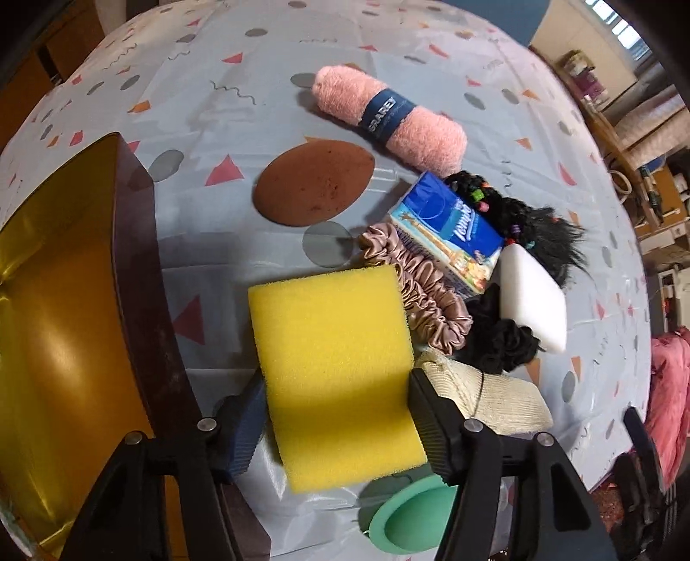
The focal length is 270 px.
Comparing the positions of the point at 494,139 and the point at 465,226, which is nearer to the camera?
the point at 465,226

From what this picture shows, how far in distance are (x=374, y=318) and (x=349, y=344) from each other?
0.016m

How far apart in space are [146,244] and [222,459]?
0.121 m

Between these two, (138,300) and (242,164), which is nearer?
(138,300)

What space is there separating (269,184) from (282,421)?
11.9 centimetres

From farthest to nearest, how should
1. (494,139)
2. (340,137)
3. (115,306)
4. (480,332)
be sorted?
(494,139), (340,137), (480,332), (115,306)

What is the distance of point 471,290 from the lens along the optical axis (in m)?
0.146

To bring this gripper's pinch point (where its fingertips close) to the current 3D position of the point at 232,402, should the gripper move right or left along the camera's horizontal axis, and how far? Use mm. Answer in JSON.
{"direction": "left", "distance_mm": 38}

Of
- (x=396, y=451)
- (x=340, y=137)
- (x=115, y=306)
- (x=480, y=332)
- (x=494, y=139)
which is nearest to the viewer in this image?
(x=115, y=306)

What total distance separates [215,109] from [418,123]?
162mm

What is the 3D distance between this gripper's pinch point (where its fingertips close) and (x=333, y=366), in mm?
22

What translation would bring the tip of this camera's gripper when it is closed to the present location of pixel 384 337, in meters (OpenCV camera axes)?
(0.020, -0.019, -0.016)

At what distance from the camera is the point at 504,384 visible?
142 millimetres

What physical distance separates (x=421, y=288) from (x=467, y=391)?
2.60 inches

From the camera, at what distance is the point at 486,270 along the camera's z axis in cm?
14.6

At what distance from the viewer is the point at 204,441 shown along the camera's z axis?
0.064 m

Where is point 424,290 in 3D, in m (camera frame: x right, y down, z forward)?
(0.050, -0.007, 0.148)

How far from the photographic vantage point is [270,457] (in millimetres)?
126

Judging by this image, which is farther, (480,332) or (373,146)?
(373,146)

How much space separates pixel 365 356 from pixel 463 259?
0.281 ft

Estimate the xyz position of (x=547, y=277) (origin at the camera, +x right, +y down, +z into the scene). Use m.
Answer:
(0.160, -0.019, 0.158)

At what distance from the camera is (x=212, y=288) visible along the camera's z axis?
5.39 inches

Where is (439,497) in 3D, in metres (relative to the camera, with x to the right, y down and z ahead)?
(0.057, 0.112, 0.113)

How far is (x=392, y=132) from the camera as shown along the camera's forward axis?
0.506 feet

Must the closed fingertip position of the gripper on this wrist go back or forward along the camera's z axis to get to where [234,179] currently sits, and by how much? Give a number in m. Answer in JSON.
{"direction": "forward", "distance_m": 0.019}

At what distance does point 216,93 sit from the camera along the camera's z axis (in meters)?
0.163

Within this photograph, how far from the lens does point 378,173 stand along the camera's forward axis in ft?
0.560
